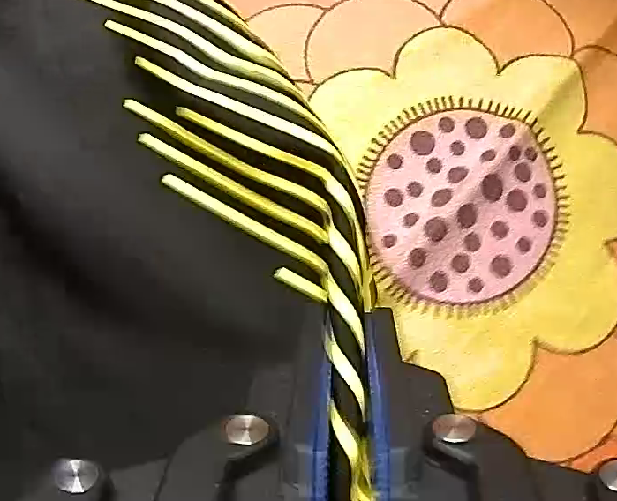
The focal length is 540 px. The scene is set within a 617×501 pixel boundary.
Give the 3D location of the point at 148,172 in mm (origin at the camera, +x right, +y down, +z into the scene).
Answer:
(-46, -22, 151)

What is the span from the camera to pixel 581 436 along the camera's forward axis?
12.1cm

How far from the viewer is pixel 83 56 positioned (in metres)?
0.167

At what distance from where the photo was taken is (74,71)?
16.5 centimetres

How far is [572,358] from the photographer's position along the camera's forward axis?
12.6cm

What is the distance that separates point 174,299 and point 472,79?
0.103 meters

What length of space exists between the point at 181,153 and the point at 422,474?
0.112 m

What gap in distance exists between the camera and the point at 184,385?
0.440 ft

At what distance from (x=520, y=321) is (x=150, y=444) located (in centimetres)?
10.1

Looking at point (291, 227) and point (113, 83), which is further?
point (113, 83)

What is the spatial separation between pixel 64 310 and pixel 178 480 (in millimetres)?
97

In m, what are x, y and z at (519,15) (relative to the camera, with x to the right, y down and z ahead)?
(0.066, -0.072, 0.149)

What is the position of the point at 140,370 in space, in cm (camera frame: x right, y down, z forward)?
(-4.5, 3.3, 13.8)

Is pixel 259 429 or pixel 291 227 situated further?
pixel 291 227

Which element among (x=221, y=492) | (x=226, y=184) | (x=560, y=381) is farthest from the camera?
(x=226, y=184)

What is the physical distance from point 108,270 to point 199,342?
0.034 m

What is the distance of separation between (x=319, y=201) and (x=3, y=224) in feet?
0.336

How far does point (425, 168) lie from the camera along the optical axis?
0.143 m

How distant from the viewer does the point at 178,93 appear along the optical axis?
6.10 inches

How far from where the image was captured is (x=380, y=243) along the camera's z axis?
0.461 ft

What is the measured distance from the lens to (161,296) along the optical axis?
140 mm

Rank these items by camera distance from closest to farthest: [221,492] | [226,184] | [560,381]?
[221,492] < [560,381] < [226,184]
